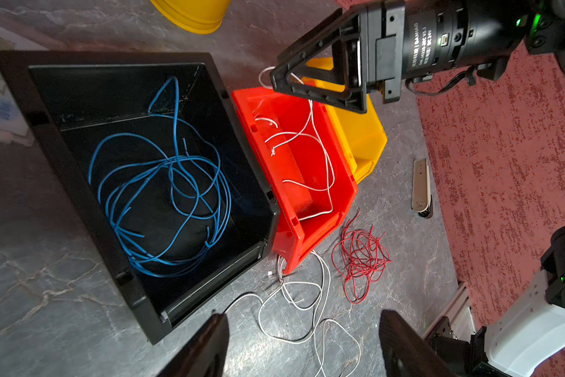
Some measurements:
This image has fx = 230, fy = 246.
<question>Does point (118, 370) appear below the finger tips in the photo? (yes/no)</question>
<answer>Yes</answer>
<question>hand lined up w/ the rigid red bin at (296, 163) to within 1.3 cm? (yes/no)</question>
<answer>No</answer>
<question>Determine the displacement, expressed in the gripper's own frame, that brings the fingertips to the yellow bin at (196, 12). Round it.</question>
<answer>Left: 12 cm, up: 14 cm and forward: 24 cm</answer>
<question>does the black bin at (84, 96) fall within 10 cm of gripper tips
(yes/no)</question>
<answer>No</answer>
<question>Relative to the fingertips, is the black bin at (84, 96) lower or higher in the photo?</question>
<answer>Higher</answer>
